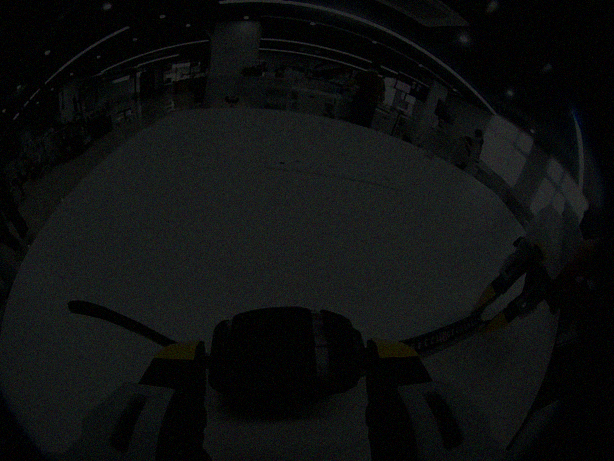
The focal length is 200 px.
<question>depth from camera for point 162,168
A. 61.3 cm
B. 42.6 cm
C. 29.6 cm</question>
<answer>C.</answer>
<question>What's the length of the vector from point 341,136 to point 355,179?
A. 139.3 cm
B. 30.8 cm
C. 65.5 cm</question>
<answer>B.</answer>
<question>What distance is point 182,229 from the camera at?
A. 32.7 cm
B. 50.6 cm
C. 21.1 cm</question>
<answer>C.</answer>
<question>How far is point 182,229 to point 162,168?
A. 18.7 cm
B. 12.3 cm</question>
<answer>A.</answer>
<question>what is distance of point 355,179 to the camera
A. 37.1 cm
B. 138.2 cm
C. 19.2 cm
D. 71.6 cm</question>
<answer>A.</answer>
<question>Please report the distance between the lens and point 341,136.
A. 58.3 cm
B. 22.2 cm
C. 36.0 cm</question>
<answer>A.</answer>
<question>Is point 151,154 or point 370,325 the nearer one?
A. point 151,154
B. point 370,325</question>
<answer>B.</answer>
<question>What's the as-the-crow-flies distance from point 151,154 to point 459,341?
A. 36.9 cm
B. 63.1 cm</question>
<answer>B.</answer>
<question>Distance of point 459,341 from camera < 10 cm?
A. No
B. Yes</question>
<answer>A.</answer>
